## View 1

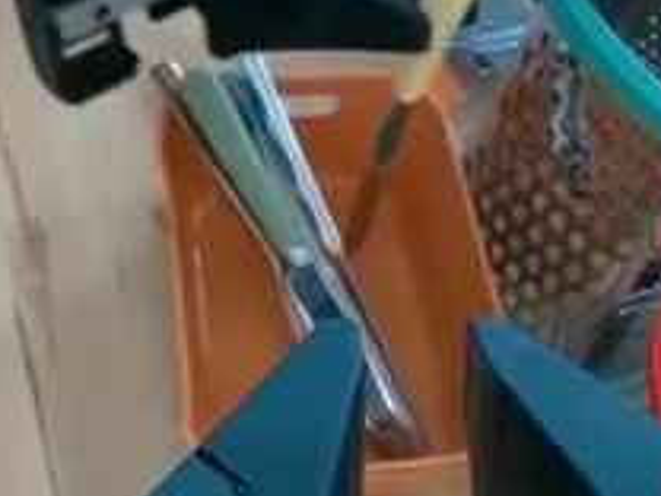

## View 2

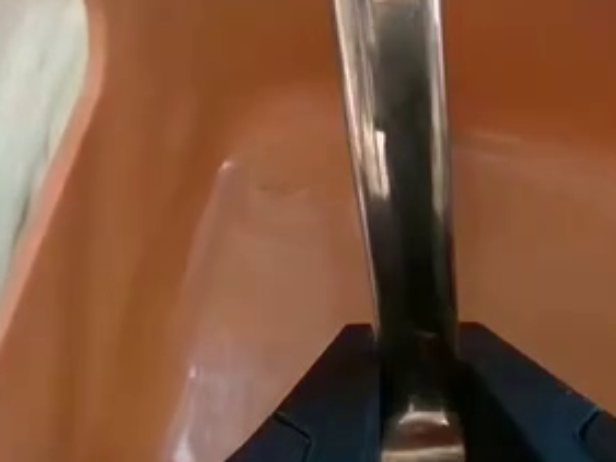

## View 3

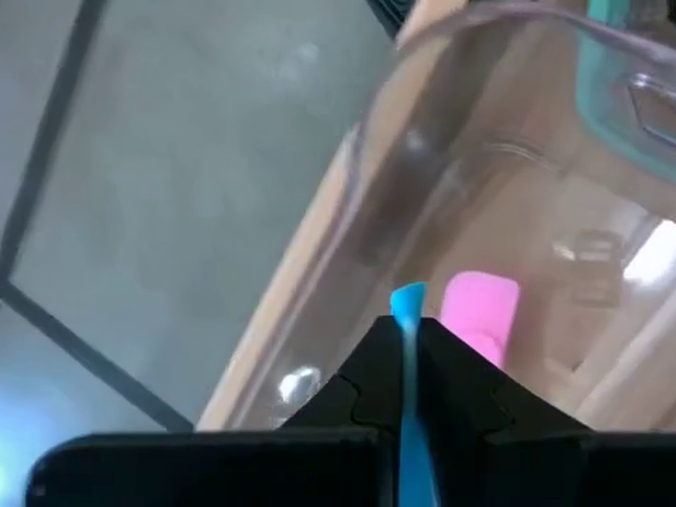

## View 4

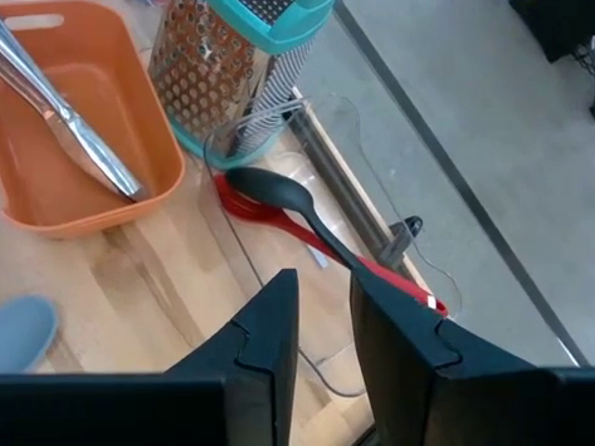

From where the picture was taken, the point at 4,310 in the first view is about 524 mm away.
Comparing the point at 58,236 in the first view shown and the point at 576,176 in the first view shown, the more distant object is the point at 58,236 in the first view shown.
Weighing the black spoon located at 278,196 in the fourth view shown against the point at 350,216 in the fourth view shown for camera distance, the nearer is the black spoon located at 278,196 in the fourth view shown.
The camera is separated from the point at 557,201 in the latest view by 1986 mm.
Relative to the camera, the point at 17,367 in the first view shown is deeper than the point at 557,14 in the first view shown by 88 mm.
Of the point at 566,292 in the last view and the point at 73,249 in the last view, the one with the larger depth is the point at 566,292 in the last view.
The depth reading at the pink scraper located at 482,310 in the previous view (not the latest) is 198 mm.
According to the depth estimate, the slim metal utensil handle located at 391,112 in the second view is 84 mm from the camera.
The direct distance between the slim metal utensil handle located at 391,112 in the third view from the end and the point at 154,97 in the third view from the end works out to 63 mm.
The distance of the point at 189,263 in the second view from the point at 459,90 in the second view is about 67 mm.
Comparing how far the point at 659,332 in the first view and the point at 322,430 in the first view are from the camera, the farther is the point at 659,332 in the first view.
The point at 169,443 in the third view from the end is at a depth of 141 mm.
